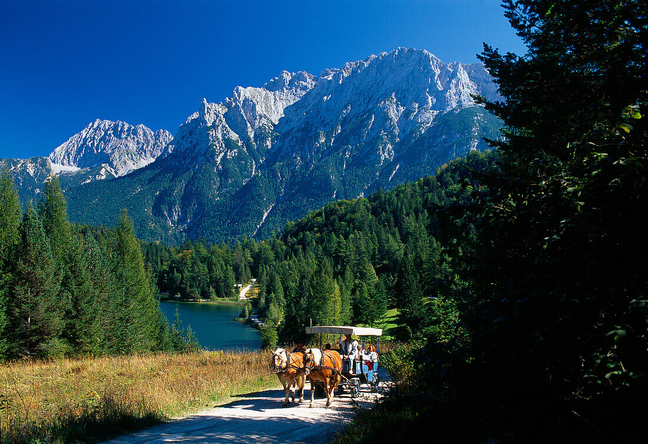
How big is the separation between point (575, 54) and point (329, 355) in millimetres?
10482

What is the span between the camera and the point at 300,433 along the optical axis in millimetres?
9023

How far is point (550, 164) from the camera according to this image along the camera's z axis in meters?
4.31

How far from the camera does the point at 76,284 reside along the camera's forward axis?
1162 inches

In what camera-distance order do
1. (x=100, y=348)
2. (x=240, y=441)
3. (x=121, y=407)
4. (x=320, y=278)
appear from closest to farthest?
1. (x=240, y=441)
2. (x=121, y=407)
3. (x=100, y=348)
4. (x=320, y=278)

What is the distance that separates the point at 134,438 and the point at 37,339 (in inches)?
827

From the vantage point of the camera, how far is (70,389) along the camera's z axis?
13.4 m

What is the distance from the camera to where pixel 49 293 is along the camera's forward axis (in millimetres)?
25156

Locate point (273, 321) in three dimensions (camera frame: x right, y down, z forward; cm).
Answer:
(-803, 1586, 6241)

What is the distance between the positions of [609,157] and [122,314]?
3975 cm

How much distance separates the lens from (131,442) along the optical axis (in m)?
8.17

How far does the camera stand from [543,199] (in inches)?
146

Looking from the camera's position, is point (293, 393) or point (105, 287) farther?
point (105, 287)

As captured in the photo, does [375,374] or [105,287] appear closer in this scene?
[375,374]

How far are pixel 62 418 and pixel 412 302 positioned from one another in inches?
1828

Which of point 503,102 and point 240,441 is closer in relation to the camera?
point 240,441

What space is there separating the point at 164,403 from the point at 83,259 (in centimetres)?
2538

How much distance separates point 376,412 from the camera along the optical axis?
7957 mm

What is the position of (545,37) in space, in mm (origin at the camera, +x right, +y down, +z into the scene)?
(5216, -4336, 9211)

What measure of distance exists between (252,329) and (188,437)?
7170 centimetres

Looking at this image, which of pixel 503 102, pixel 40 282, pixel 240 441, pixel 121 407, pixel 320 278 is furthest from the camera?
pixel 320 278

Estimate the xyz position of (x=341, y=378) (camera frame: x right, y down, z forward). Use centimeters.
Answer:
(66, 571, 1432)

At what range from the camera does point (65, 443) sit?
25.1 ft
